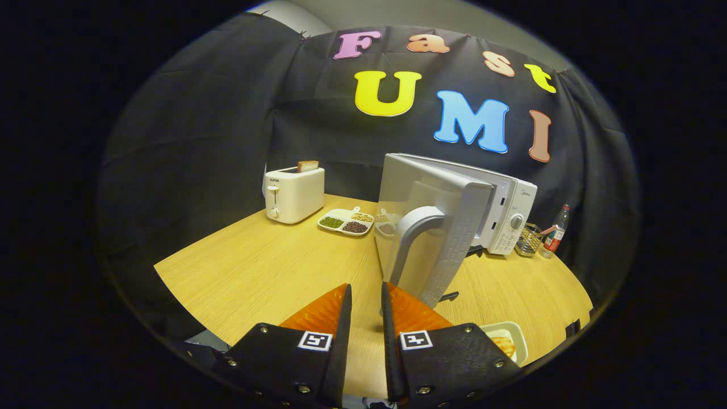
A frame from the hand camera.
(1) Range to the spot at pixel (287, 281)?
Solution: Around 0.297 m.
(2) Range to the spot at pixel (335, 157)?
Solution: Around 0.834 m.
(3) Range to the spot at pixel (289, 149)?
Solution: Around 0.850 m.
(4) Range to the spot at pixel (275, 296)?
Solution: Around 0.256 m.
(5) Range to the spot at pixel (433, 129)?
Solution: Around 0.701 m.
(6) Range to the spot at pixel (298, 191)?
Solution: Around 0.493 m.
(7) For this image, determine the depth of the spot at pixel (317, 159).
Solution: Around 0.850 m.
